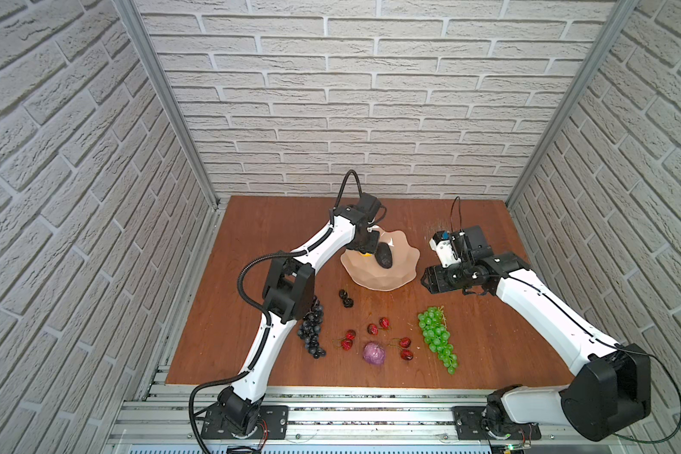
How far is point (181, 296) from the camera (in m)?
1.021
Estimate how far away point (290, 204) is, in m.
1.232
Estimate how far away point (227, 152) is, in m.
1.107
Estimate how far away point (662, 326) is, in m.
0.667
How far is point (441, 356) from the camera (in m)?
0.847
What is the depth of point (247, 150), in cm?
110.3
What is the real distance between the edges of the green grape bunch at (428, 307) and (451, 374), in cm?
18.1
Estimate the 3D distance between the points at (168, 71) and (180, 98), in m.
0.082
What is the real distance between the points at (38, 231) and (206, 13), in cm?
62.3
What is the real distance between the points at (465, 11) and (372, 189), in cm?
63.3
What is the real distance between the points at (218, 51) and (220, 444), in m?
0.998
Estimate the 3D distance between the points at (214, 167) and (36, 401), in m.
0.813
